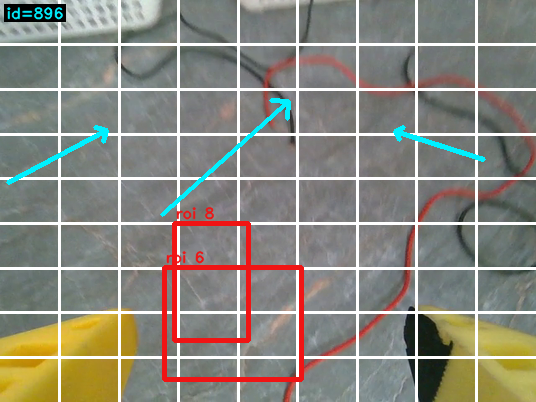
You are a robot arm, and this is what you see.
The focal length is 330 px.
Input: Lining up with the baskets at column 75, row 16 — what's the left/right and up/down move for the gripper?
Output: left 16.9cm, up 9.3cm
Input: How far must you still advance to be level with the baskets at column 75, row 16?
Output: approximately 25.3cm
